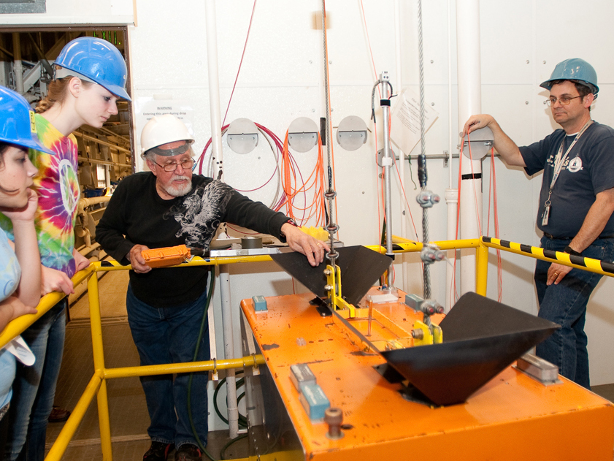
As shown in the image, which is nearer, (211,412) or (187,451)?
(187,451)

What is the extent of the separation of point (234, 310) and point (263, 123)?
1.07 meters

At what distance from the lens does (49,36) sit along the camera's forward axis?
509 centimetres

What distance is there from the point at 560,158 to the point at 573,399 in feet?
5.70

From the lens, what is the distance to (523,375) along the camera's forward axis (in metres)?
1.18

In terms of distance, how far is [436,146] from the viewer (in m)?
2.91

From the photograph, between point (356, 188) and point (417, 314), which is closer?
point (417, 314)

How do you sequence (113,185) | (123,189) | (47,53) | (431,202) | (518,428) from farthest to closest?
1. (113,185)
2. (47,53)
3. (123,189)
4. (431,202)
5. (518,428)

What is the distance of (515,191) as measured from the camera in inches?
120

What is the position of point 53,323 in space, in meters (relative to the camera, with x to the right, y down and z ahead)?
(-0.91, 0.33, 1.69)

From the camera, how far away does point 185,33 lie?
102 inches

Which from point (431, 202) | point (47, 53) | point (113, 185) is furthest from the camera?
point (113, 185)

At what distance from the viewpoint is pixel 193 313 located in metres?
2.29

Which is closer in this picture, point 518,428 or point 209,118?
point 518,428

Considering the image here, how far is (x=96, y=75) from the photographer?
1705 mm

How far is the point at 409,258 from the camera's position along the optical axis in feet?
9.64

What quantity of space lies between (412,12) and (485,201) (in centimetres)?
117

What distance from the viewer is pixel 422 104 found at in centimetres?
233

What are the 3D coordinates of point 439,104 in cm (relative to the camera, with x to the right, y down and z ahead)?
(75, -72, 287)

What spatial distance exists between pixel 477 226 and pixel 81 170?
517cm

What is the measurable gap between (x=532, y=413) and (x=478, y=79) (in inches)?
83.5

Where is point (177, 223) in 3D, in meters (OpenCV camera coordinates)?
(-0.59, -0.03, 2.16)

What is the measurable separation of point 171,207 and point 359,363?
4.19ft
